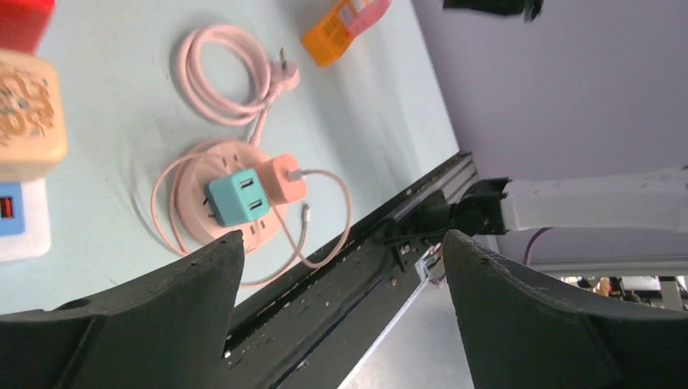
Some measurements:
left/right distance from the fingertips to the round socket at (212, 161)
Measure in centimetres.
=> About 11 centimetres to the left.
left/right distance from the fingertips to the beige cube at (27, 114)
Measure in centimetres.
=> About 16 centimetres to the left.
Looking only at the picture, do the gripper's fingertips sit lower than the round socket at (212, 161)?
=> Yes.
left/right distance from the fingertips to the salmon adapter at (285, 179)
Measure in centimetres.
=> About 5 centimetres to the left.
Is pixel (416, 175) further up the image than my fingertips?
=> Yes.
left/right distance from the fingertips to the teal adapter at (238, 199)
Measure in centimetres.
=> About 8 centimetres to the left.
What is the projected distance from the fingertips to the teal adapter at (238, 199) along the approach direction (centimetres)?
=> 9 centimetres or so.
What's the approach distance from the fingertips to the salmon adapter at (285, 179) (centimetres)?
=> The salmon adapter at (285, 179): 13 centimetres.
